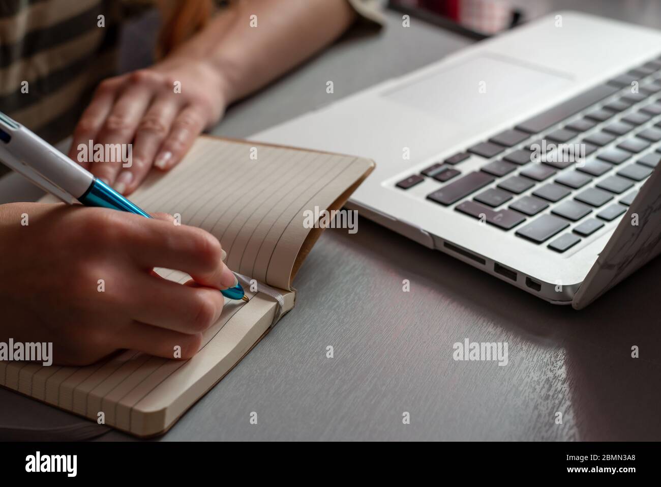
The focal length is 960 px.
**Question:** Kindly provide the distance between the keyboard key at (566, 108) and the laptop trackpad at (476, 88). Measure in millimeters.
**Answer:** 72 mm.

**Question:** What is the distance between the camera and the keyboard key at (566, 108)? Measure in millimeters.
**Answer:** 634 mm.

